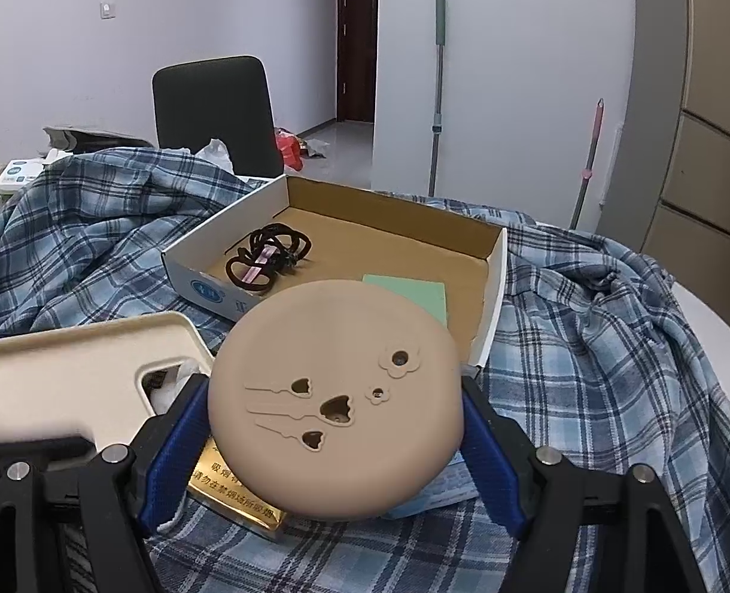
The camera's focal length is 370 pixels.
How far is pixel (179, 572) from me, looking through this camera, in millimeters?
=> Approximately 120 millimeters.
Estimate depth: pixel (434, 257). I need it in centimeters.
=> The camera is 34.8 centimeters from pixel (434, 257).
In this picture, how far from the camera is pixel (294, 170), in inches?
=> 98.8 inches from the camera.
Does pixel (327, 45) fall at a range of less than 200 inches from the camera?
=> Yes.
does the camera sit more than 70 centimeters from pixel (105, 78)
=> Yes.
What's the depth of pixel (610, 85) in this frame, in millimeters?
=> Approximately 926 millimeters.
